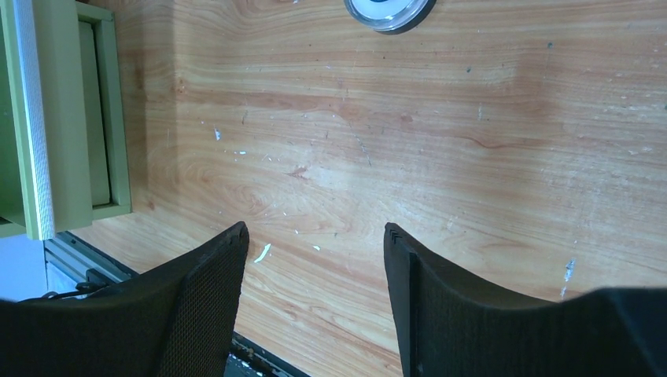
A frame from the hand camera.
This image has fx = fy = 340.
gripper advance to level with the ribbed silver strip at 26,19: 223 millimeters
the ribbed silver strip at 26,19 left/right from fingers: 264 millimeters to the left
